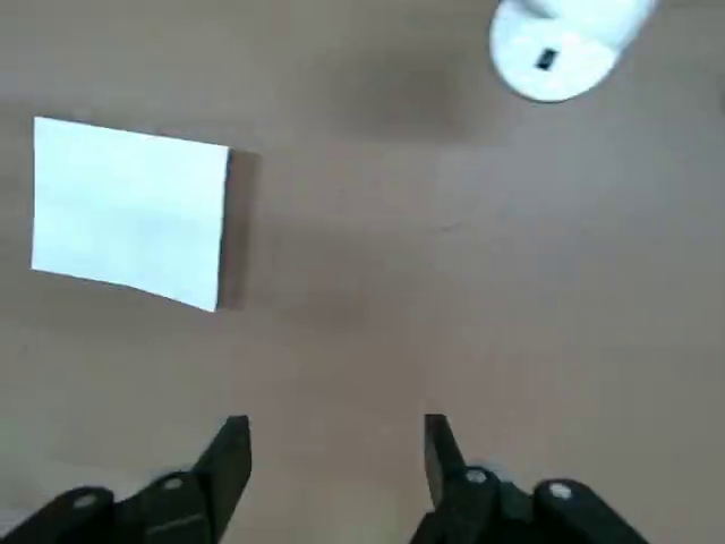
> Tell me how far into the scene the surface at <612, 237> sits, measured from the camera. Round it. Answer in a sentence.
Along the camera's viewing axis, the surface at <612, 237> is 50 cm out.
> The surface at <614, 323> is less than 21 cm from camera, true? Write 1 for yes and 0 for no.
0
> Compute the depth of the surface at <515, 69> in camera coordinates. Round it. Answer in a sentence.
Seen from the camera, the surface at <515, 69> lies at a depth of 49 cm.
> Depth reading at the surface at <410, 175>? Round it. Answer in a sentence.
The range from the camera to the surface at <410, 175> is 53 cm.
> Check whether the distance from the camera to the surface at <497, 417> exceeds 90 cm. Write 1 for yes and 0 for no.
0
